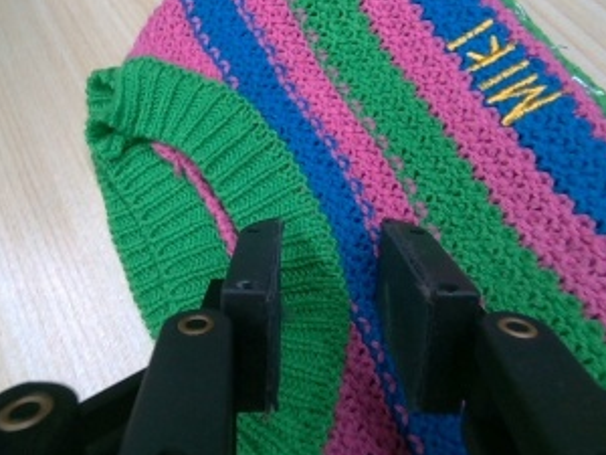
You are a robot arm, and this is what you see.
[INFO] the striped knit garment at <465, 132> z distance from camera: 3.9 inches
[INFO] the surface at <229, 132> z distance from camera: 4.3 inches
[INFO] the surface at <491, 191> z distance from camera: 3.8 inches
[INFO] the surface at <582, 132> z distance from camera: 3.7 inches
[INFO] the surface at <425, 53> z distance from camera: 4.2 inches
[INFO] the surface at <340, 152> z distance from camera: 4.0 inches
